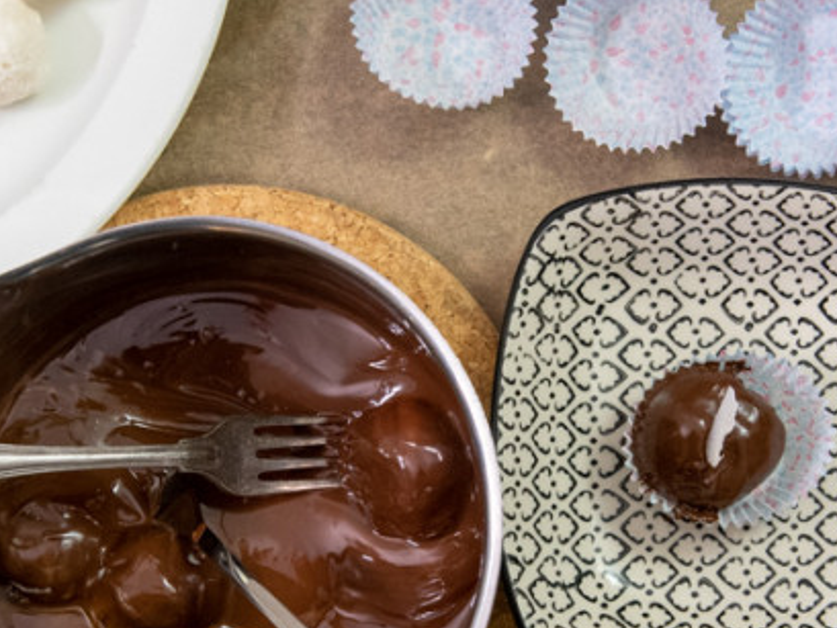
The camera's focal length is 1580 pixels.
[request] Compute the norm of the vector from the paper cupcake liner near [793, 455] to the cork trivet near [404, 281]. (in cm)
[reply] distance from the paper cupcake liner near [793, 455] to the cork trivet near [404, 281] is roughly 15.2 cm
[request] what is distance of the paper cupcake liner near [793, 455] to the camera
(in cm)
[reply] The paper cupcake liner near [793, 455] sits 55.7 cm from the camera.
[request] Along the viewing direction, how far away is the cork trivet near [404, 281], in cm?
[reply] The z-distance from the camera to the cork trivet near [404, 281] is 57.2 cm.
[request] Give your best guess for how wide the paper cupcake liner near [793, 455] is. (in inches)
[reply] The paper cupcake liner near [793, 455] is approximately 2.5 in in width.
